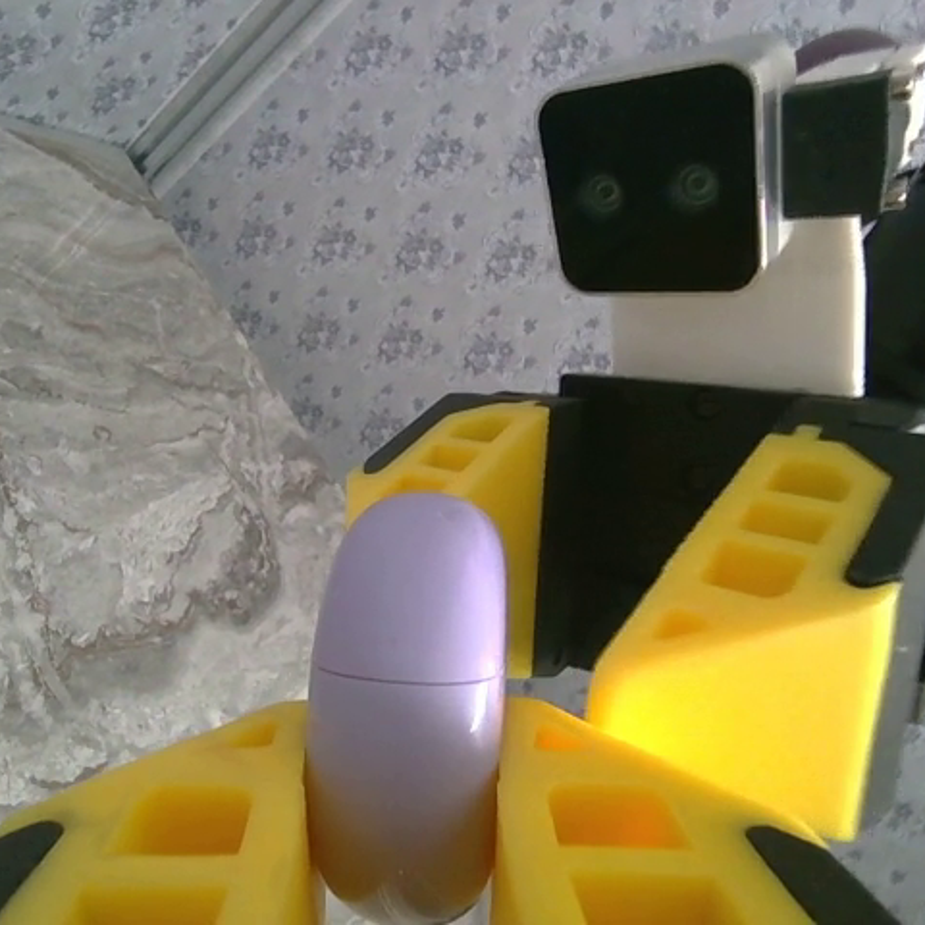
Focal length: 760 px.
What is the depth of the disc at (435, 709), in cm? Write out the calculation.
Physical span: about 1.8 cm
Edges: (310, 704), (504, 713)
Span in the image = sqrt((504 - 310)^2 + (713 - 704)^2) = 194 px
Distance = focal length * physical span / span in the image = 760 * 1.8 / 194 = 7.1 cm
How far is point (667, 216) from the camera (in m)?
0.135
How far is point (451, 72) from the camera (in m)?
0.660
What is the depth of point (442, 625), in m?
0.068
